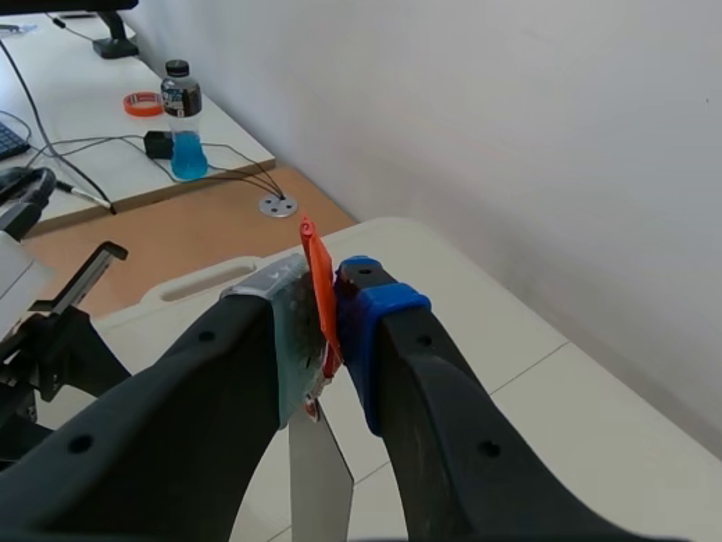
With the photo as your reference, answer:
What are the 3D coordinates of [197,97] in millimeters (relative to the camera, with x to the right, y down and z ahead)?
(-297, -315, 995)

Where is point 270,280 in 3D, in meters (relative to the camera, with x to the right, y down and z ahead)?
(-0.018, 0.002, 0.112)

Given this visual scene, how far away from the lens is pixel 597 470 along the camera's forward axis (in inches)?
17.68

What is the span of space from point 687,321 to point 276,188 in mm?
781

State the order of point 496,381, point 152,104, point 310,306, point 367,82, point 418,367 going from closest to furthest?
point 418,367 → point 310,306 → point 496,381 → point 367,82 → point 152,104

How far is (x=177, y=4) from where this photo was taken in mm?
1339

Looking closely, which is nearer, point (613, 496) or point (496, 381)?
point (613, 496)

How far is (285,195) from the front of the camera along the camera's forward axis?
43.11 inches

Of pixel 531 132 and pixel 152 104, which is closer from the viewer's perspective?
pixel 531 132

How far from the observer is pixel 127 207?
102.5cm

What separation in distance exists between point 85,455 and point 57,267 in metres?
0.94

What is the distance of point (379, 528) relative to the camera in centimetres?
40.2

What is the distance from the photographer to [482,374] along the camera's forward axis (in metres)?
0.52

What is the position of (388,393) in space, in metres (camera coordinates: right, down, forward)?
(0.005, 0.022, 0.097)

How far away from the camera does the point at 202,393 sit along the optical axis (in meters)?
0.08

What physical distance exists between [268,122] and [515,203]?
0.66m

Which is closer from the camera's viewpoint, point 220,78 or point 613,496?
point 613,496

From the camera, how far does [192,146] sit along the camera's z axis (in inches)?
42.35

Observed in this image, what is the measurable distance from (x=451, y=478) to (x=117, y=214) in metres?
1.06

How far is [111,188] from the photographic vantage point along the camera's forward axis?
3.411 ft

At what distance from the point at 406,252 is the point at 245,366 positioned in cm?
55.4

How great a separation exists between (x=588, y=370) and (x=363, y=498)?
26.0 centimetres

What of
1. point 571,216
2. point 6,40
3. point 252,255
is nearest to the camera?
point 571,216
